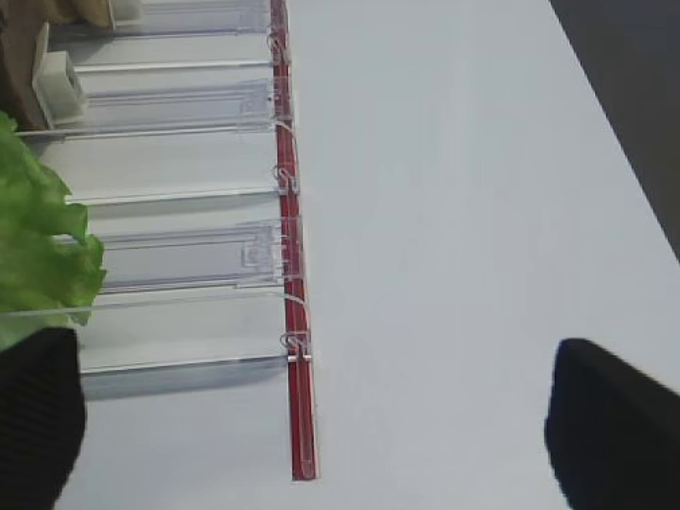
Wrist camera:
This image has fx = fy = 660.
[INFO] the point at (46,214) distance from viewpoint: 272 millimeters
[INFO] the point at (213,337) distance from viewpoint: 324 millimeters
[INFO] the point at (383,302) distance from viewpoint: 337 millimeters
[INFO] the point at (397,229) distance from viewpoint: 365 millimeters
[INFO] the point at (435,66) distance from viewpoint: 448 millimeters
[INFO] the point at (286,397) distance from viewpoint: 306 millimeters
